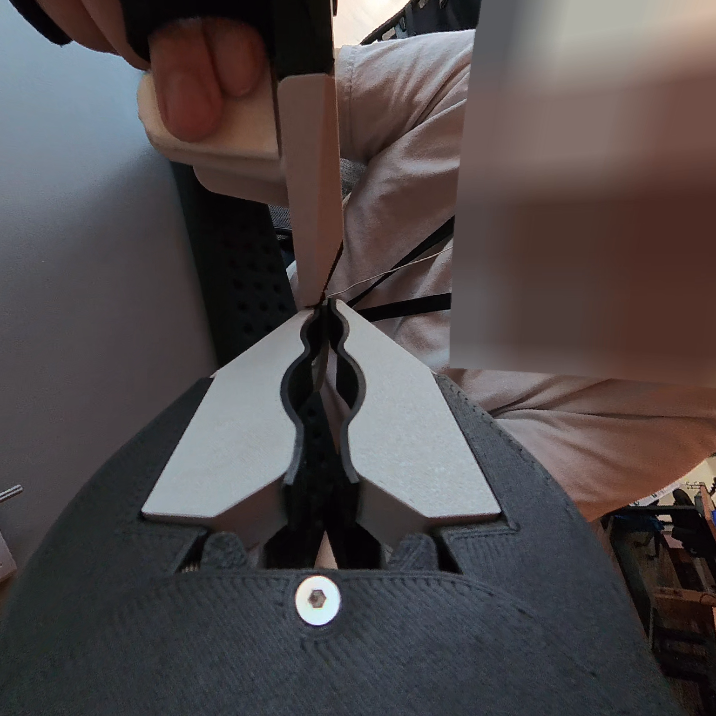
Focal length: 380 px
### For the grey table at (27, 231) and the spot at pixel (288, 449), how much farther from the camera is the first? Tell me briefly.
15.6 cm more distance.

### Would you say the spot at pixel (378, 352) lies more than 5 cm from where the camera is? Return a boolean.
True

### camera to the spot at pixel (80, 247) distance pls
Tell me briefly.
Estimated at 25.6 cm.

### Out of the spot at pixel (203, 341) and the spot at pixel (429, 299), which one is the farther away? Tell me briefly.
The spot at pixel (429, 299) is deeper.

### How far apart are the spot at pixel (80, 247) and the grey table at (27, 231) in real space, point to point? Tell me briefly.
Somewhere around 3.1 cm.

